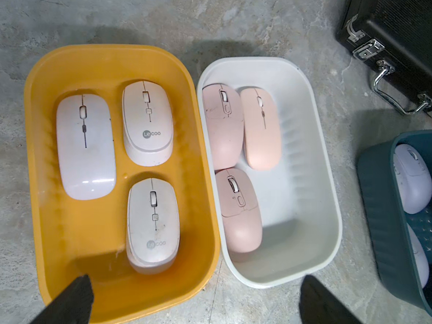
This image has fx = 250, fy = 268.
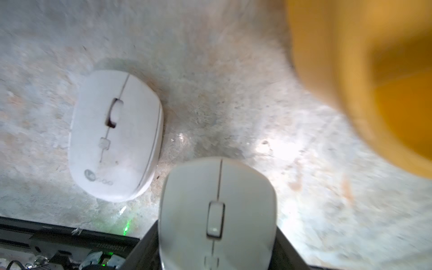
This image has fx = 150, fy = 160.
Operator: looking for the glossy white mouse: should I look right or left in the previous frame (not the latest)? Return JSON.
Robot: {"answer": "left"}
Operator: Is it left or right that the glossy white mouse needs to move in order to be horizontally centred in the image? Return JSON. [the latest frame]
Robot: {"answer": "right"}
